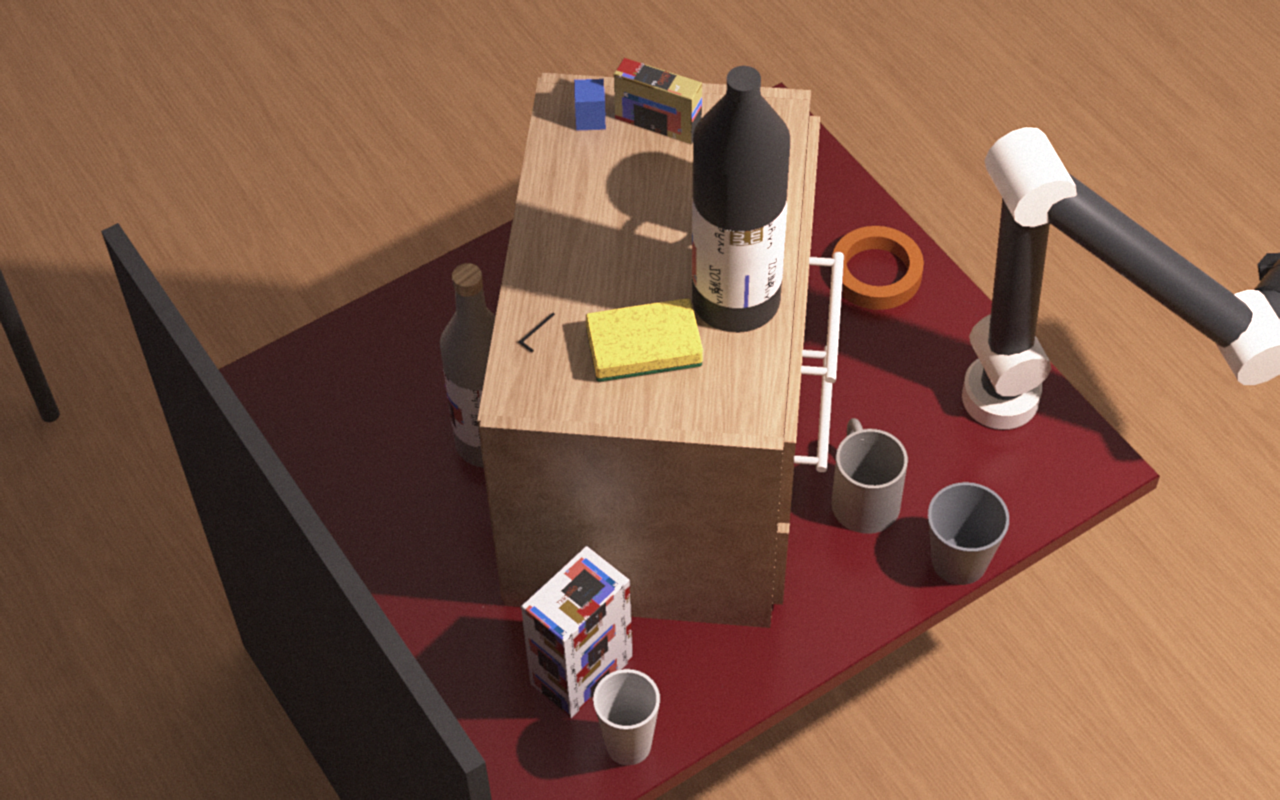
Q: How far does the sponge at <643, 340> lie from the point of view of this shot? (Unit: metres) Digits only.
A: 2.08
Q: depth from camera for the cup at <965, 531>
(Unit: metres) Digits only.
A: 2.36
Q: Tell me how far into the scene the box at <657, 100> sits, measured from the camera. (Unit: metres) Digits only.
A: 2.22
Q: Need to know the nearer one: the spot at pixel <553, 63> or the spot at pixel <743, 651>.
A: spot at pixel <743, 651>
